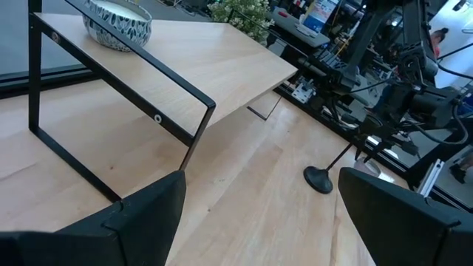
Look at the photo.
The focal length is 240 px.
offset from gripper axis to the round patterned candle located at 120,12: 12.2 cm left and 8.8 cm up
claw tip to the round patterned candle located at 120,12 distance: 21.5 cm
